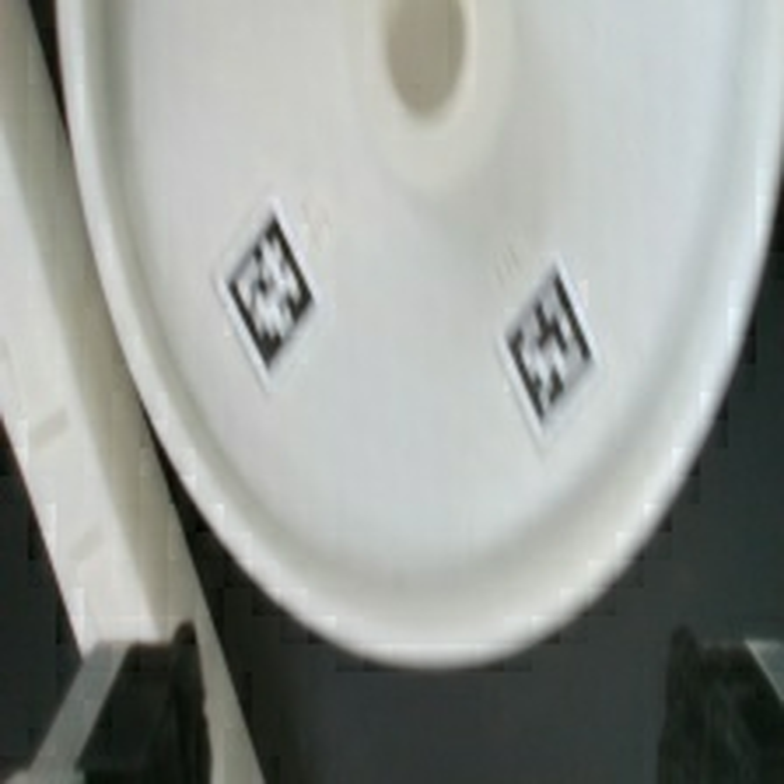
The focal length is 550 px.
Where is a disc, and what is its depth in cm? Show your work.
Location: (435, 313)
Edge pixels: (120, 332), (740, 332)
Apparent span = 740 - 120 = 620 px
True span ≈ 18.6 cm
Depth = focal length × true span / apparent span = 550 × 18.6 / 620 = 16.5 cm
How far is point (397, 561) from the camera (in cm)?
18.2
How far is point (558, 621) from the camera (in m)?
0.170
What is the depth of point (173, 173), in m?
0.167
